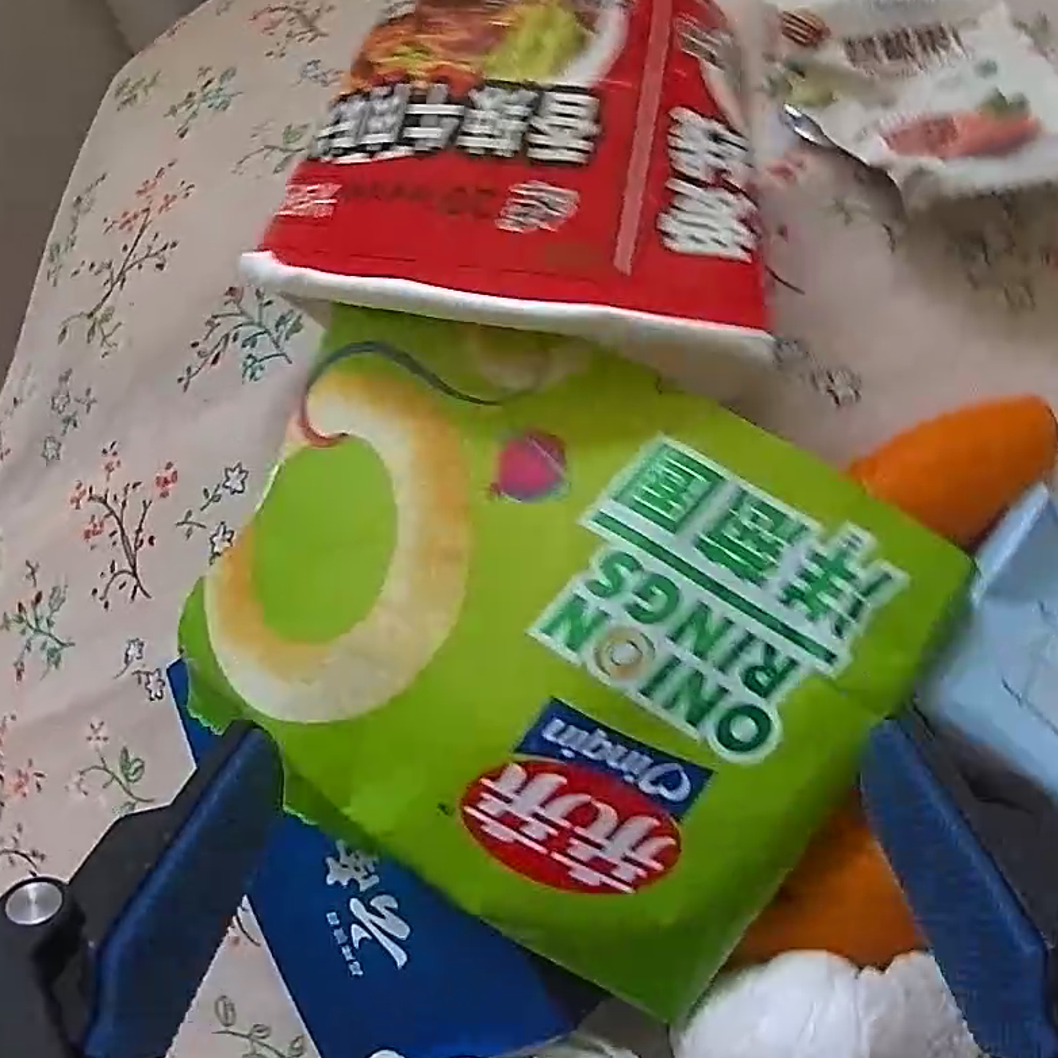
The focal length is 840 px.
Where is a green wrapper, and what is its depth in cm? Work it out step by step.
Location: (555, 632)
Endpoints: (416, 870), (682, 393)
Span in pixels = √((682 - 416)² + (870 - 393)²) = 546 px
Physical span ≈ 9.3 cm
Distance = focal length · physical span / span in pixels = 840 · 9.3 / 546 = 14.3 cm
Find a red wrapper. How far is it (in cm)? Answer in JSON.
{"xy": [532, 149], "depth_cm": 14.0}
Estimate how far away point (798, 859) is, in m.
0.131
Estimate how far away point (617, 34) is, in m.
0.139
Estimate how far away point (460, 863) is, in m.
0.129
